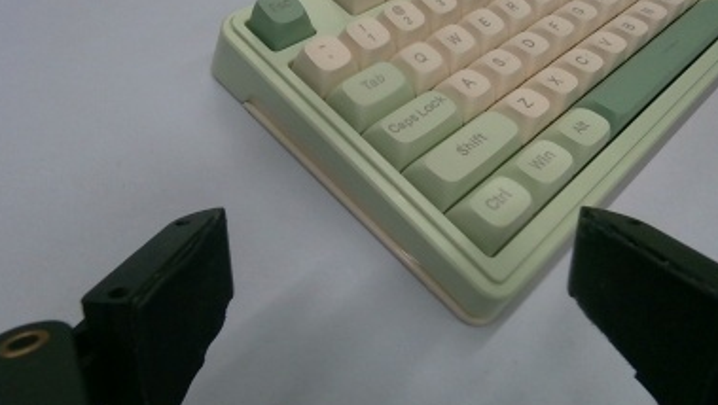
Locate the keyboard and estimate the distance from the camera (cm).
(487, 212), 11.8 centimeters

